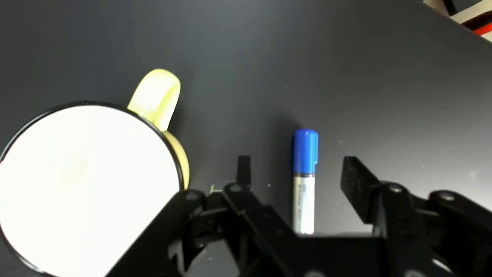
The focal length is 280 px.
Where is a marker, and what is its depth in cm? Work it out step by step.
Position in the image: (305, 153)
Endpoints: (293, 181), (314, 181)
Span in pixels = 314 − 293 = 21 px
True span ≈ 1.8 cm
Depth = focal length × true span ÷ span in pixels = 280 × 1.8 ÷ 21 = 24.0 cm
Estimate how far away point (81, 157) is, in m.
0.150
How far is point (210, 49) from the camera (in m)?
0.238
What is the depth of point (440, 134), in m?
0.261
